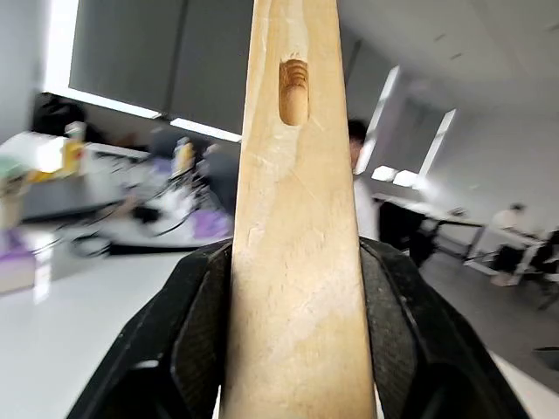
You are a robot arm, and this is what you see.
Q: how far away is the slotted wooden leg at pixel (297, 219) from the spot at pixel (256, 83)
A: roughly 5.5 centimeters
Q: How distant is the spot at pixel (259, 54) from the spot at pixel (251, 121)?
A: roughly 3.0 centimeters
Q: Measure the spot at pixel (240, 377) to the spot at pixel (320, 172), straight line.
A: roughly 6.5 centimeters
